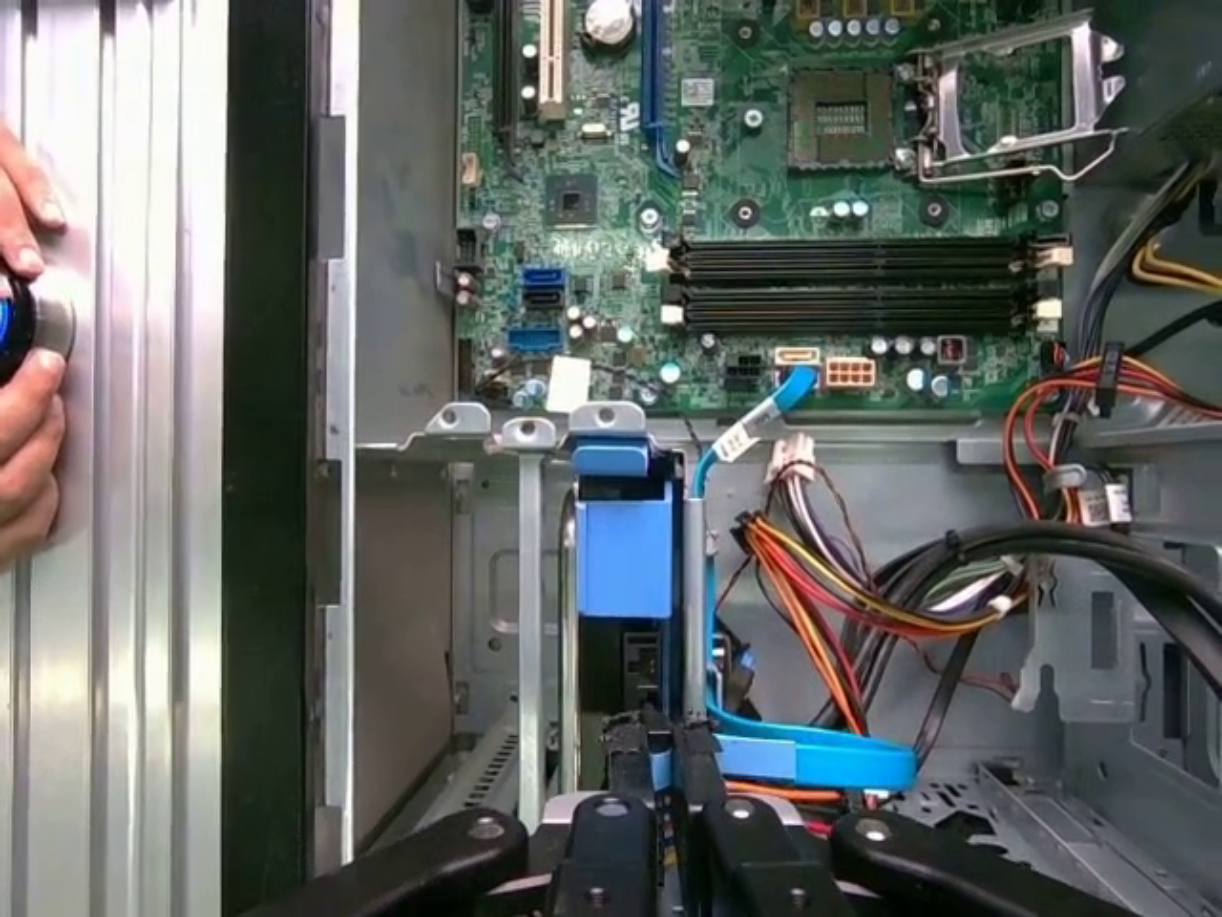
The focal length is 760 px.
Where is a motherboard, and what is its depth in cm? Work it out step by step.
Position in the image: (711, 205)
Opposite edges: (459, 207), (1062, 207)
Size in pixels = 1062 − 459 = 603 px
Physical size ≈ 24.6 cm
Depth = focal length × physical size ÷ size in pixels = 760 × 24.6 ÷ 603 = 31.0 cm
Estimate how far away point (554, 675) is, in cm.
18.0
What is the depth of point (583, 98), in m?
0.318
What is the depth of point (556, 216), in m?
0.318
